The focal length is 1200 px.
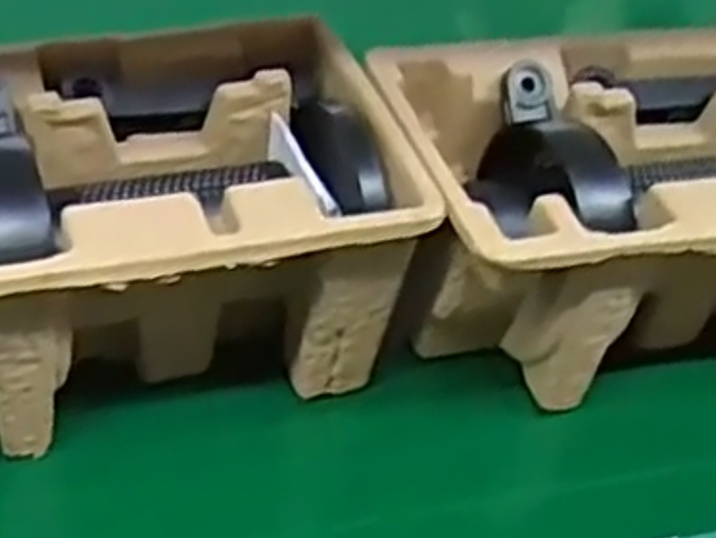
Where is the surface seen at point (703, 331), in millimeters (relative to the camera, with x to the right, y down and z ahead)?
(160, 29, 566)

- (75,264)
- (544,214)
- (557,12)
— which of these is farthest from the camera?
(557,12)

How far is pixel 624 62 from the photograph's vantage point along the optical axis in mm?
565

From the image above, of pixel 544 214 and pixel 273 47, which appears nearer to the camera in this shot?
pixel 544 214

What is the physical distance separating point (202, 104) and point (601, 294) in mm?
185

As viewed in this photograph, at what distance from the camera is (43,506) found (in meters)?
0.49

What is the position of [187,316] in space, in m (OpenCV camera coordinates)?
(-0.071, 0.019, 0.494)

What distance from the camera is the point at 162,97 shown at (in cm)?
51.1

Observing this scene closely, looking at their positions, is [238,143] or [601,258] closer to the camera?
[601,258]

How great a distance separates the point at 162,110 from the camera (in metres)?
0.51

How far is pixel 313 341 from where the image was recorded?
48.8 centimetres

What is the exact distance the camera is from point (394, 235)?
0.45 metres

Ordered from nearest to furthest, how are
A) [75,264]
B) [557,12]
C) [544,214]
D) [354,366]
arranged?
[75,264] → [544,214] → [354,366] → [557,12]

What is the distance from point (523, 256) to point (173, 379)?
162 millimetres

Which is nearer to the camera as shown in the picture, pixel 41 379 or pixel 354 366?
pixel 41 379

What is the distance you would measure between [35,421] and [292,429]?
122 mm

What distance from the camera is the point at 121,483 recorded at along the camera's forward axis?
0.51 m

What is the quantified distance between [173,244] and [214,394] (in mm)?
116

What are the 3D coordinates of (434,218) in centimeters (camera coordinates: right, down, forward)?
(2.8, -1.9, 44.7)

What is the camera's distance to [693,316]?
21.80 inches

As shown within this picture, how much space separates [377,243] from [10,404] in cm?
15.1

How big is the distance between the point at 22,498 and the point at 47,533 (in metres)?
0.02

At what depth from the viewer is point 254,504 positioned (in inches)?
20.99
